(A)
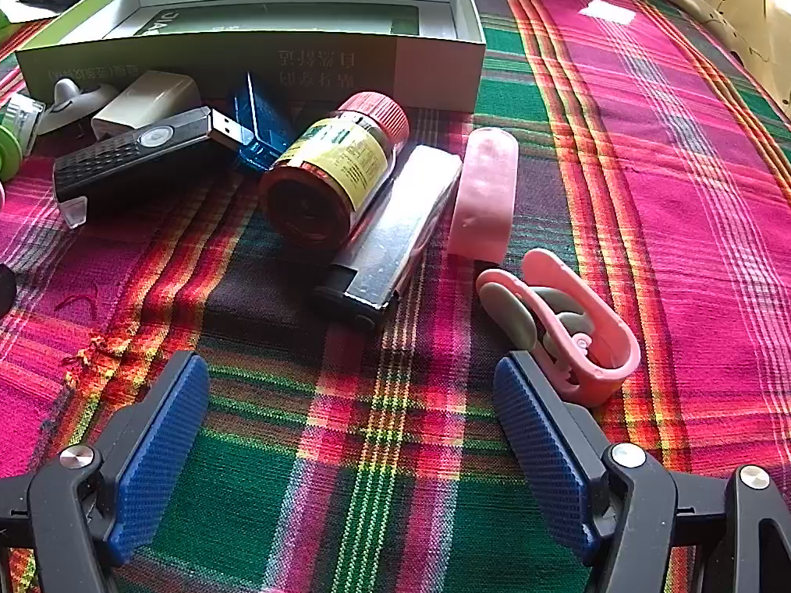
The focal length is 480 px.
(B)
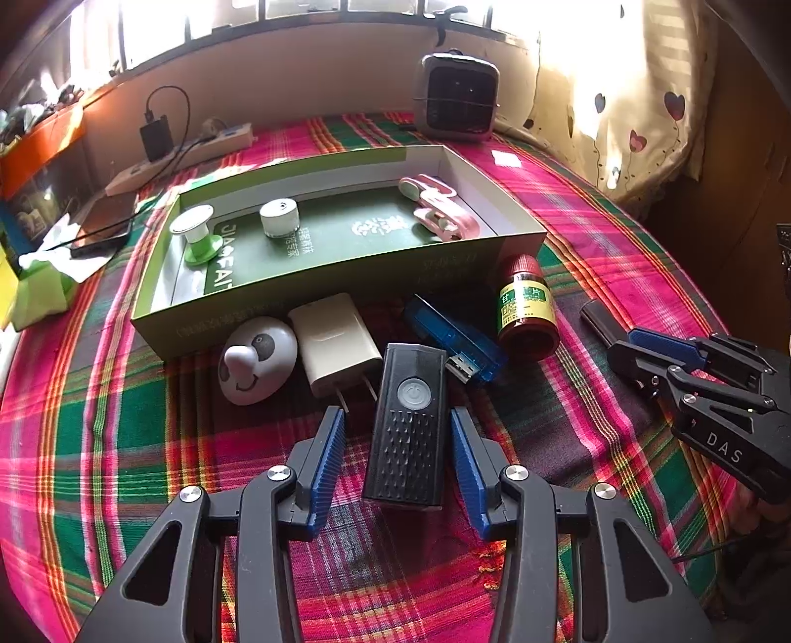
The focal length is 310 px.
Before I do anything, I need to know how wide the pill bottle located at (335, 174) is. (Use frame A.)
A gripper closing on the pill bottle located at (335, 174) needs an opening of about 29 mm.
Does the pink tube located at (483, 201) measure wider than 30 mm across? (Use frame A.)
no
